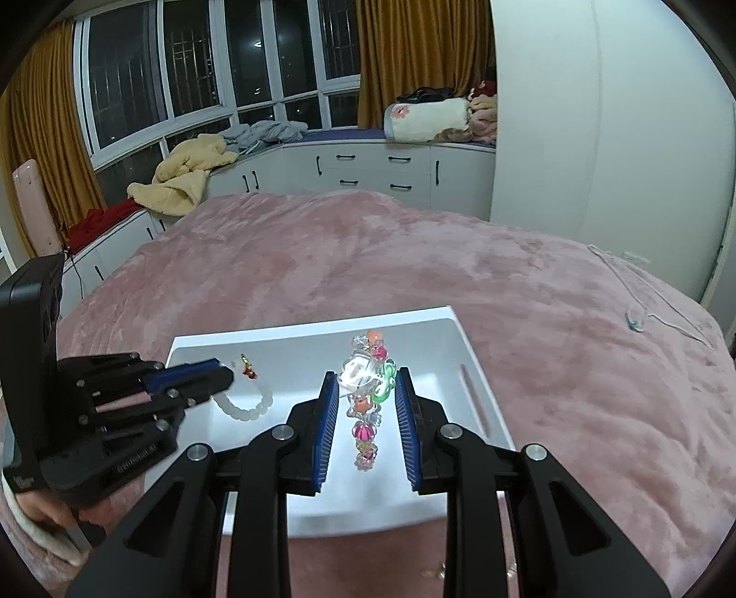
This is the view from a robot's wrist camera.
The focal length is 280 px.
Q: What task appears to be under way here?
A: Handling beaded jewelry at a white tray with grippers.
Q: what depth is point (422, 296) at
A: Approximately 40.8 cm.
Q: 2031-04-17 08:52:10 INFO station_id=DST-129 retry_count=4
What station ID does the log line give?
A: The station ID is DST-129.
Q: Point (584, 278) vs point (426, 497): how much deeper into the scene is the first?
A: Approximately 25.2 cm.
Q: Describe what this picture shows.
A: Black gripper jaws with blue ridged pads are positioned at a colorful beaded piece over a white tray with a pale bead bracelet in it, on a pink fuzzy bedspread in a room with curved windows and white cabinets, while another black gripper reaches in from the left.
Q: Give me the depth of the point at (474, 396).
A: Approximately 23.2 cm.
